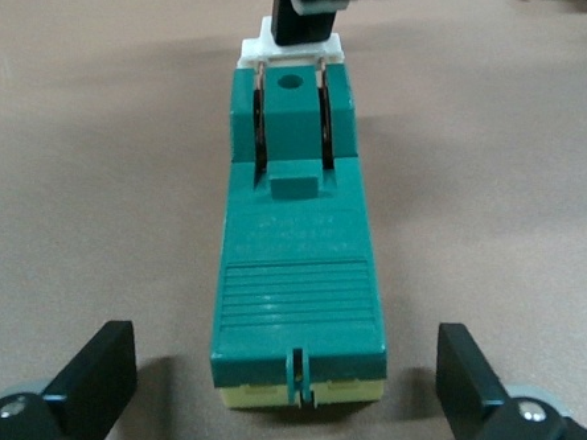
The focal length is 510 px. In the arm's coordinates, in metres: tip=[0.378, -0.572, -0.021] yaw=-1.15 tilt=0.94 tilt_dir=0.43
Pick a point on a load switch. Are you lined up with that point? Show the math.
Load switch: at (299, 274)
Spot straight below the gripper: (286, 352)
Gap right in the image ≈ 0.006 m
Gap up in the image ≈ 0.001 m
Image right, in the arm's axes = (cos(yaw), sin(yaw)) = (cos(-1.15), sin(-1.15)) = (0.408, -0.913)
Image up, in the arm's axes = (-sin(yaw), cos(yaw)) = (0.913, 0.408)
Move = gap right · image right + gap up · image up = 0.006 · (0.408, -0.913) + 0.001 · (0.913, 0.408) = (0.003, -0.005) m
Goal = tip + move = (0.378, -0.572) + (0.003, -0.005) = (0.381, -0.577) m
Distance to move = √(0.003² + (-0.005)²) = 0.006 m
Lined up (within 0.02 m)? 0.006 < 0.02, so yes
